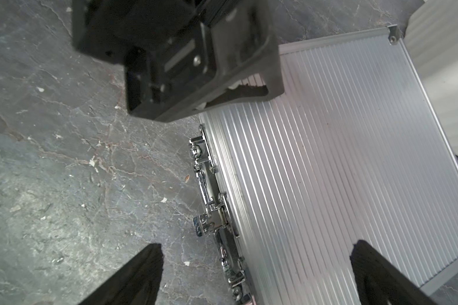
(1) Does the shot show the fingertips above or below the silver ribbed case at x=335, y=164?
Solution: The fingertips appear below the silver ribbed case at x=335, y=164 in the shot.
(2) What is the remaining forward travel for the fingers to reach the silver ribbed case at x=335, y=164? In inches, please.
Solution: About 2.7 in.
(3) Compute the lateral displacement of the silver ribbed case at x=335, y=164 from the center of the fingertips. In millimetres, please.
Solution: My estimate is 62 mm to the right.
